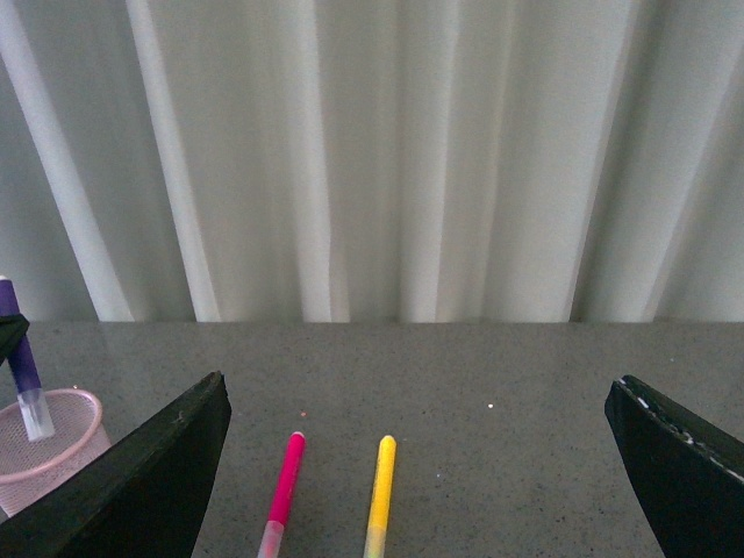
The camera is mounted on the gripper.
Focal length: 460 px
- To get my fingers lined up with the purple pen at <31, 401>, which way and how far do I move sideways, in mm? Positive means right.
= -259
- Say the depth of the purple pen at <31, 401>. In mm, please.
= 337
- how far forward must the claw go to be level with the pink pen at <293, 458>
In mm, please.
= 214
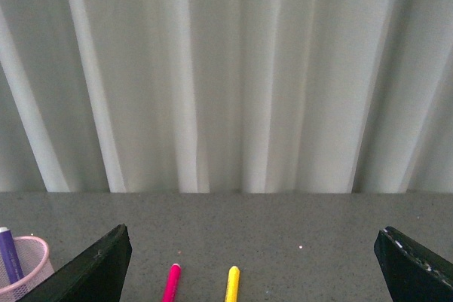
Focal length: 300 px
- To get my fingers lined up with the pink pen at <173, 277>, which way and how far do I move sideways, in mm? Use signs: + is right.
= -81
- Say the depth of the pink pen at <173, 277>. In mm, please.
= 435
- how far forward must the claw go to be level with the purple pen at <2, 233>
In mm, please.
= 190
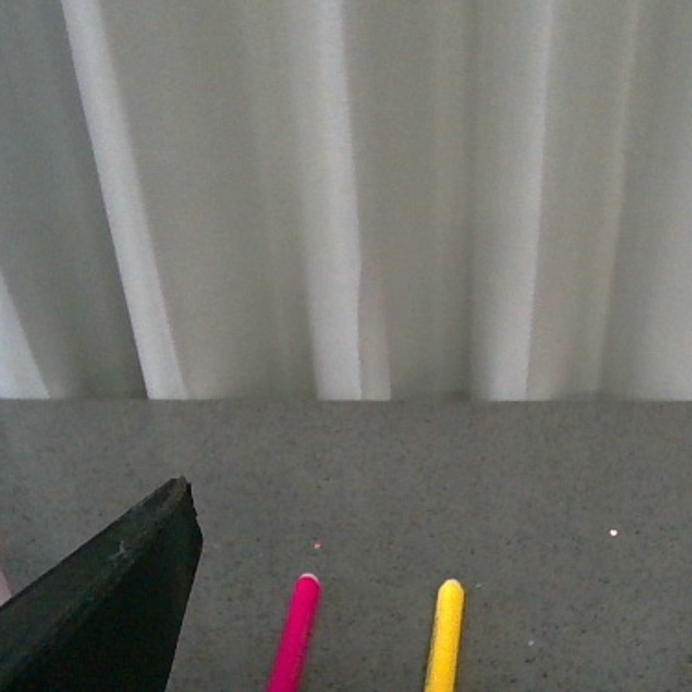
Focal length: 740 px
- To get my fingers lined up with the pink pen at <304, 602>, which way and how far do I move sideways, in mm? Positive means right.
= -81
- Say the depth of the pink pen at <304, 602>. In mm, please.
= 438
